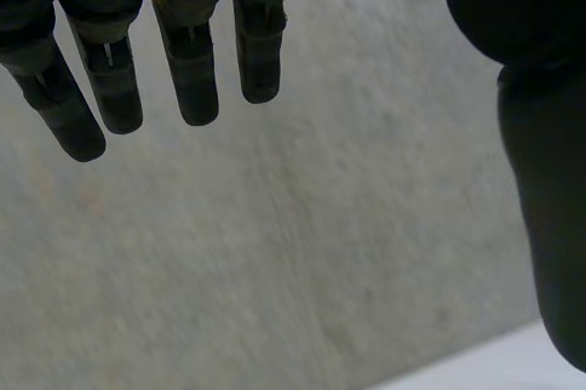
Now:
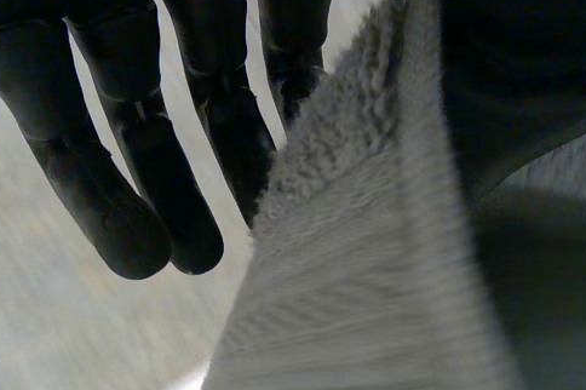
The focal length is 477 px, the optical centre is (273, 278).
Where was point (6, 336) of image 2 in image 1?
out of view
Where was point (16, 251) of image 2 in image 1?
[56, 355]
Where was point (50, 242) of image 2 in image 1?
[82, 354]
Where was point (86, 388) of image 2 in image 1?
out of view
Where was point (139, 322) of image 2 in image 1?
out of view
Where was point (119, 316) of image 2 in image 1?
out of view
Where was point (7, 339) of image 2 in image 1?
out of view
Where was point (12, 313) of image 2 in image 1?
out of view
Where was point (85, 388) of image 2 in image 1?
out of view
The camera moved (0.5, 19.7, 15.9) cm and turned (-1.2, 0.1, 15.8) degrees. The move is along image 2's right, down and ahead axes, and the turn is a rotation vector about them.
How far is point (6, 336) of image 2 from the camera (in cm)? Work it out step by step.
Match in image 1: out of view, so can't triangulate
Depth ≈ 48.7 cm
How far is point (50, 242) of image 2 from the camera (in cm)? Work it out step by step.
Match in image 1: (82, 354)
Lens distortion: small
With the camera's turn undone = (82, 354) rotated by (1.2, -0.1, -15.8) degrees = (108, 393)
Parallax in y = 393 − 242 = 151 px
Pixels from centre = 393 − 278 = 115 px
Depth = (focal length × move down − pixels from centre × move ahead) / parallax = (477 × 19.7 − 115 × 15.9) / 151 = (9396.9 − 1828.5) / 151 = 7568.4 / 151 = 50.1 cm
